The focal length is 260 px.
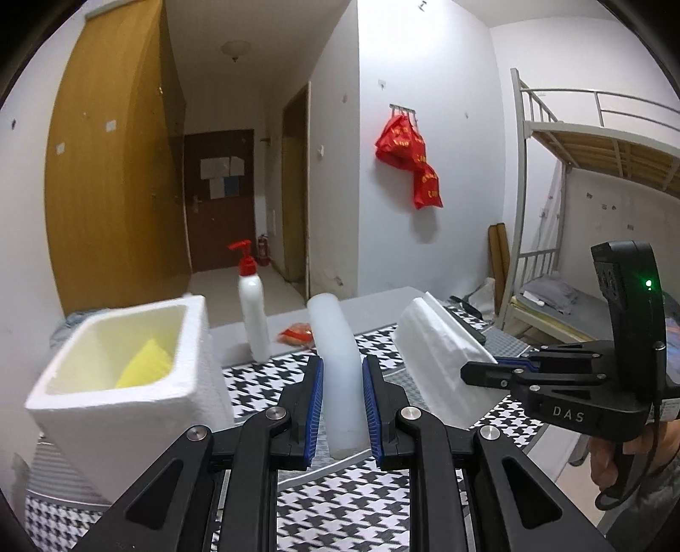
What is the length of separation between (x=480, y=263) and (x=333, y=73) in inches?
77.37

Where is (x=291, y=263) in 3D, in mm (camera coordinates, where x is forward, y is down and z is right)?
(2967, -374, -587)

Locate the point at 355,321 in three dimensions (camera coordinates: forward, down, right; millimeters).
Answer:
(560, 56, 27)

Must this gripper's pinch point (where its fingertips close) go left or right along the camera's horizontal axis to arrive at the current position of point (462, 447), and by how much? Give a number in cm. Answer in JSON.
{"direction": "right", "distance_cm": 3.7}

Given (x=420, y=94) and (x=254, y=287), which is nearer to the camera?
(x=254, y=287)

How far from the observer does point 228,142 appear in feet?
9.88

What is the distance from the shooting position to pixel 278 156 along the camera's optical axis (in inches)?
105.87

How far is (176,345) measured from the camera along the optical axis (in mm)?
258

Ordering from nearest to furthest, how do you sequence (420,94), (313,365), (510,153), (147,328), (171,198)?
(313,365)
(147,328)
(420,94)
(510,153)
(171,198)

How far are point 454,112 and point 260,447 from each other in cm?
215.7

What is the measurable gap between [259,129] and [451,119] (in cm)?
284.7

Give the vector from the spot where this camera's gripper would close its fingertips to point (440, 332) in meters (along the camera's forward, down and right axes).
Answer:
(0.074, -0.004, 0.082)

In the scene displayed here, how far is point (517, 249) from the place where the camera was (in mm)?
1198

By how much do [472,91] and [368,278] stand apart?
1820 mm

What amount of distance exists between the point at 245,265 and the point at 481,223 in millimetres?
2133

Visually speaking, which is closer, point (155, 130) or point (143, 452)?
point (143, 452)

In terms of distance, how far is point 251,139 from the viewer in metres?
3.14

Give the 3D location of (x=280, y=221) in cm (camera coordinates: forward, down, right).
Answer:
(289.6, -85.9, -71.4)

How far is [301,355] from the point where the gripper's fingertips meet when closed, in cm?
32.7

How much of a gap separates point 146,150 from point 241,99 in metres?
2.53

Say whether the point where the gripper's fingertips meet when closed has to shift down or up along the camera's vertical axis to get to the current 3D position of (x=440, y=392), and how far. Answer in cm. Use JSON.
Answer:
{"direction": "down", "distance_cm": 4.8}

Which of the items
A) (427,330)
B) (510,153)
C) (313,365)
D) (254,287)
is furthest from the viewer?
(510,153)

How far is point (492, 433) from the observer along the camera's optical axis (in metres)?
0.06

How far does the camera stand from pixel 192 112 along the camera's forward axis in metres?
2.57

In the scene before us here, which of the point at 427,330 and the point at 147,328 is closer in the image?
the point at 427,330

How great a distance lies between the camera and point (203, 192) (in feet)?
10.26

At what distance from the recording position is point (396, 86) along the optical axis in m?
1.21
